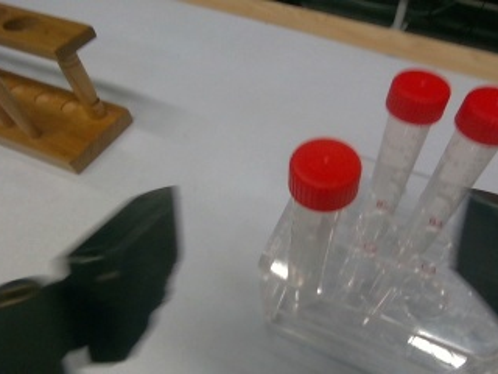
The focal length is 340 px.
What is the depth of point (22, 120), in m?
0.247
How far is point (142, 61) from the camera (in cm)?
35.5
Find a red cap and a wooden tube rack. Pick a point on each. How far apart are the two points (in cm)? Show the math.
Red cap: at (419, 92), depth ≈ 11.8 cm
Wooden tube rack: at (70, 123), depth ≈ 27.2 cm
Gap in the image plane ≈ 22.0 cm
Depth gap = 27.2 - 11.8 = 15.4 cm
Straight-line distance = sqrt(gap in the image plane^2 + depth gap^2) = sqrt(22.0^2 + 15.4^2) = 26.9 cm
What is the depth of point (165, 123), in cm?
29.6
